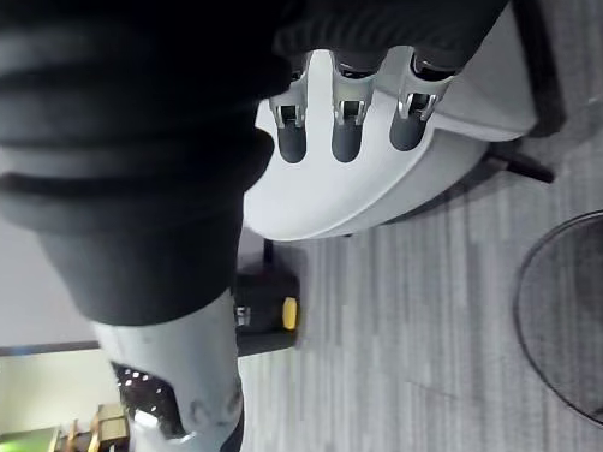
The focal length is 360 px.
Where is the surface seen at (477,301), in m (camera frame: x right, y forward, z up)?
(0.381, 0.788, -0.162)

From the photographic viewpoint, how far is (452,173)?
589mm

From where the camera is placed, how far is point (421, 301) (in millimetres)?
930

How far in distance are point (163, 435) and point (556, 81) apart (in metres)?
0.835

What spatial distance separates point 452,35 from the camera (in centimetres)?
7.3

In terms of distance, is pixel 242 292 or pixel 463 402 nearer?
pixel 463 402

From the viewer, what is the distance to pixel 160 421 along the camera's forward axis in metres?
0.061

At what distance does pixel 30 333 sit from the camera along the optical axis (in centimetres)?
132.2

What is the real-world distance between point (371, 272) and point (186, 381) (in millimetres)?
1097

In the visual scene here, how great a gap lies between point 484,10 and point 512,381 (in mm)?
818

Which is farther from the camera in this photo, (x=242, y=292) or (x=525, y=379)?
(x=242, y=292)

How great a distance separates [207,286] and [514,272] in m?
0.797

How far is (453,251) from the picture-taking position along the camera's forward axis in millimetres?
854

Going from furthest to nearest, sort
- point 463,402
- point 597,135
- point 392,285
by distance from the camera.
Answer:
point 392,285 → point 463,402 → point 597,135

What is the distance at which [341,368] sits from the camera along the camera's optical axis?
4.052 ft

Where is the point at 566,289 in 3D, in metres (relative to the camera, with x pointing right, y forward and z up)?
(0.415, 0.570, -0.099)

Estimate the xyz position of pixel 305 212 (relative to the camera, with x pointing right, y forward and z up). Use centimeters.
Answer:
(0.8, 70.8, 2.7)

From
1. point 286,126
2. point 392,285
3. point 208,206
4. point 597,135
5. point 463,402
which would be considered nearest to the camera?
point 208,206

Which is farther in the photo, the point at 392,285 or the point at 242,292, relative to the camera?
the point at 242,292

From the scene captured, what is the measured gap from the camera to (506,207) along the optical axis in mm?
745

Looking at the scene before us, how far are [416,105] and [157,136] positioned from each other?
11.6 centimetres

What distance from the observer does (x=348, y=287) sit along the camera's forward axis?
1235 millimetres

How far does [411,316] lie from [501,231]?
0.332 meters
